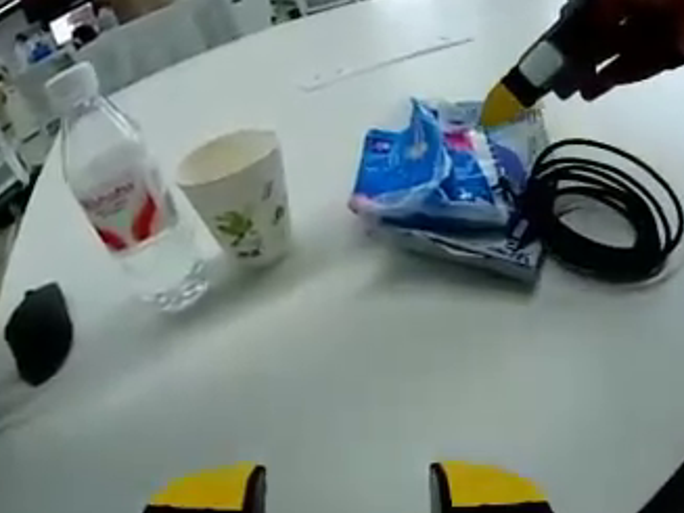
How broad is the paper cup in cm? 6
